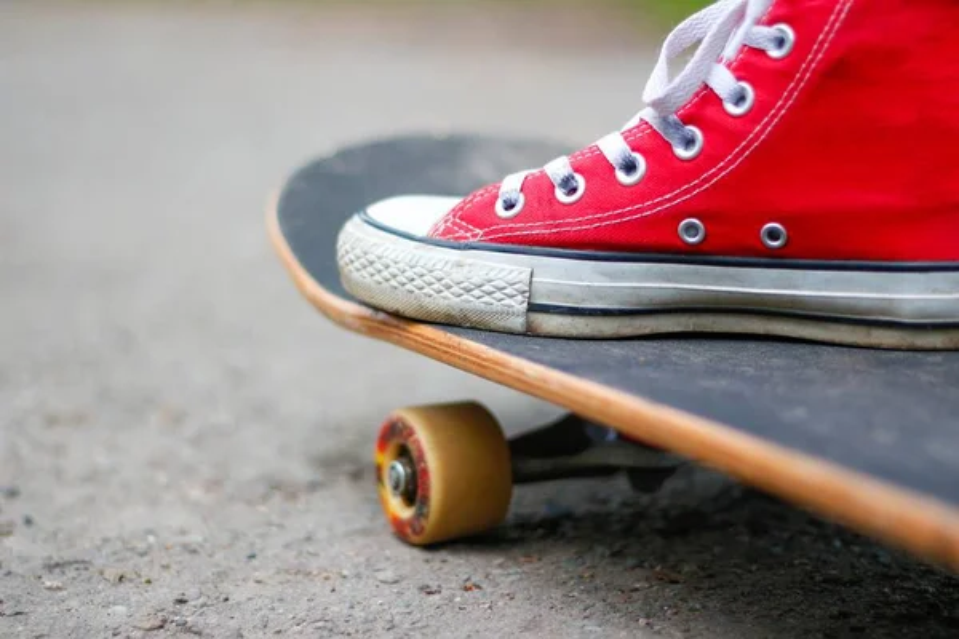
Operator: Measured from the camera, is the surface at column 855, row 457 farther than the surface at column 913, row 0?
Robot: Nope
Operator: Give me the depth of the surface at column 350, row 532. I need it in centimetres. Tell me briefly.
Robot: Estimated at 73.6 centimeters.
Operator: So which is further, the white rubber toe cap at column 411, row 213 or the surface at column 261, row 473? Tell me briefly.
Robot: Probably the surface at column 261, row 473.
